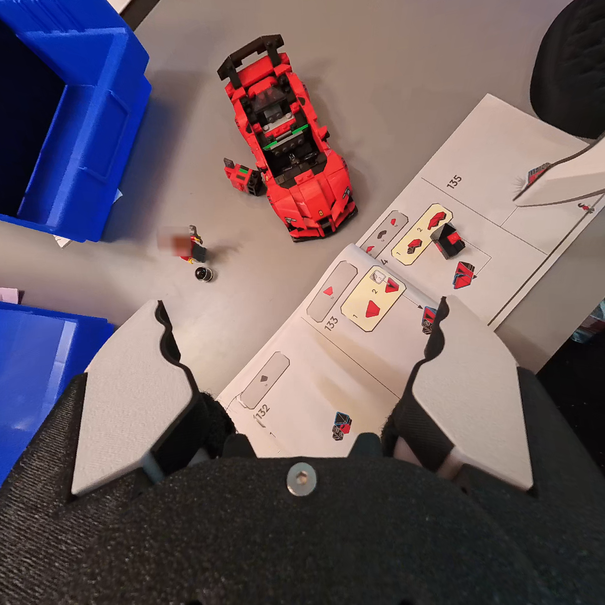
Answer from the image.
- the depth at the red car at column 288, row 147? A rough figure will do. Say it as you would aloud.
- two hundred thirty-six millimetres
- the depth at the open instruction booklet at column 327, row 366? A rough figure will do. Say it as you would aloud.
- two hundred seven millimetres
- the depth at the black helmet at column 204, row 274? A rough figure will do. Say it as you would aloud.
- two hundred forty-one millimetres
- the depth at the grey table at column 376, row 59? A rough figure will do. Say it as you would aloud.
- two hundred forty-eight millimetres
